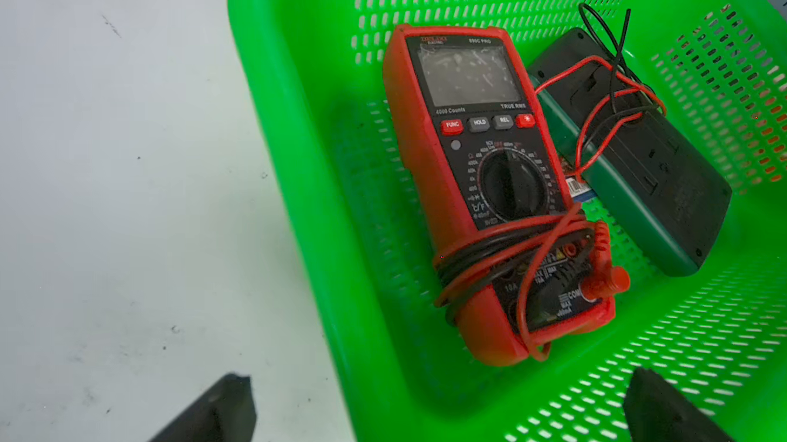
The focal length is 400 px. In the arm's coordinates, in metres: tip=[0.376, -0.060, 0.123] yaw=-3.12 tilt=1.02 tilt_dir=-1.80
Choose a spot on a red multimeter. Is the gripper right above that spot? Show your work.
Red multimeter: at (489, 194)
Going straight down, the gripper lands at: (417, 388)
Error right in the image ≈ 0.047 m
Error up in the image ≈ 0.079 m
Image right, in the arm's axes = (cos(yaw), sin(yaw)) = (cos(-3.12), sin(-3.12)) = (-1.000, -0.022)
Image up, in the arm's axes = (-sin(yaw), cos(yaw)) = (0.022, -1.000)
Move = error right × image right + error up × image up = 0.047 × (-1.000, -0.022) + 0.079 × (0.022, -1.000) = (-0.045, -0.080) m
New position = tip + move = (0.376, -0.060) + (-0.045, -0.080) = (0.331, -0.140) m
Length of the move = √((-0.045)² + (-0.080)²) = 0.092 m
Lined up (within 0.02 m)? 0.092 ≥ 0.02, so no
